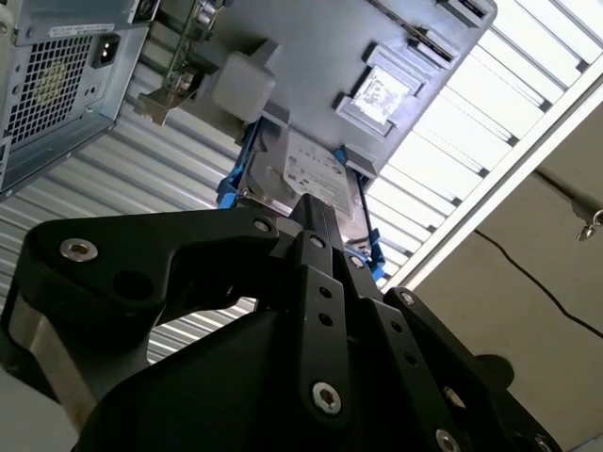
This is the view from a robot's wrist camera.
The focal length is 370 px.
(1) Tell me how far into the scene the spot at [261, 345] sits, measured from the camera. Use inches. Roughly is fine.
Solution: 3
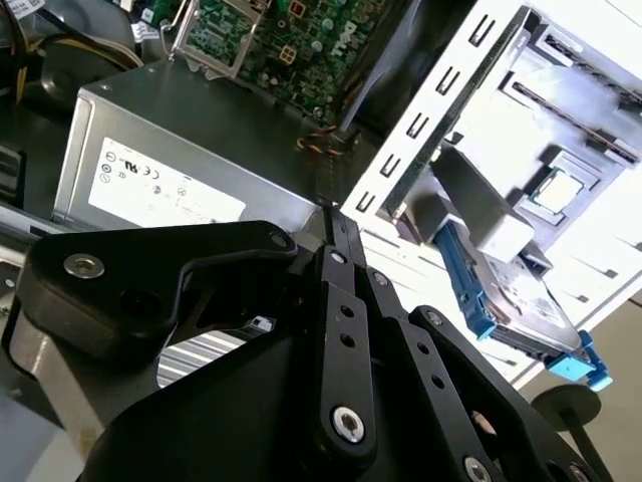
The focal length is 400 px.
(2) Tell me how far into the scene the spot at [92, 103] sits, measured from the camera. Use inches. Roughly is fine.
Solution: 8
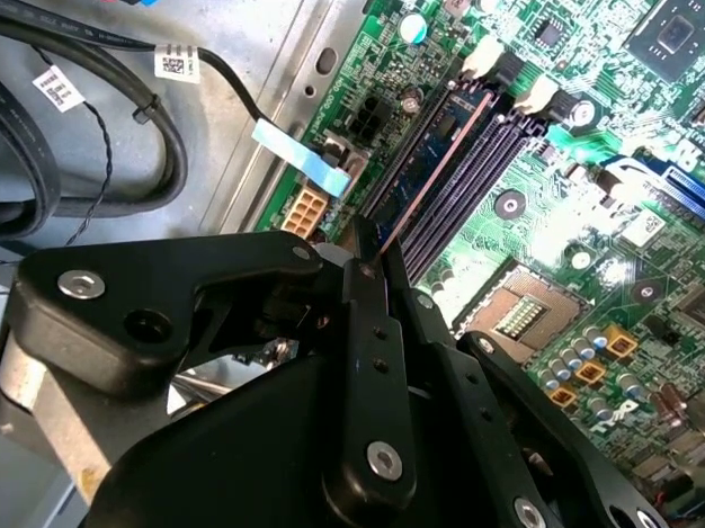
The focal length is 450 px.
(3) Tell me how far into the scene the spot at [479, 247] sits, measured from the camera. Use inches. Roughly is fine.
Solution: 7
